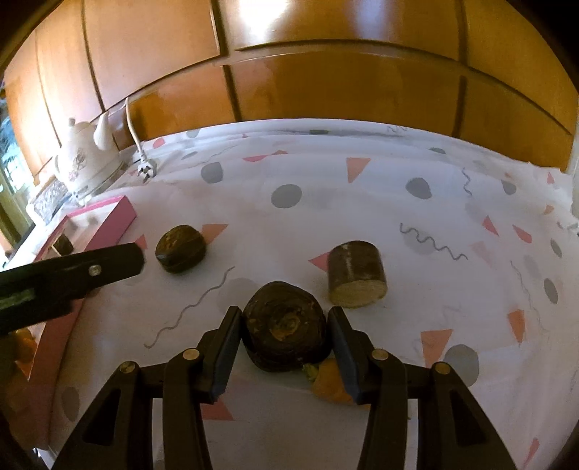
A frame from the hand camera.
[request] Judging by depth only, is the point at (222, 124) nearer to the viewer than the point at (199, 169)? True or false?
[reply] false
[request] Camera-to-point at (388, 194) range? (Unit: m) Tell me briefly.
[reply] The point at (388, 194) sits about 0.195 m away.
[request] Camera-to-point at (352, 203) range? (Unit: m) Tell me briefly.
[reply] Roughly 0.194 m from the viewpoint.
[request] Is the point at (371, 242) nearer the camera than the point at (277, 223), or is it the reverse? Tell me briefly.
[reply] The point at (371, 242) is nearer.
[request] What's the depth of the point at (394, 134) in this frame? (Unit: m) Tell me briefly.
[reply] 0.272 m.
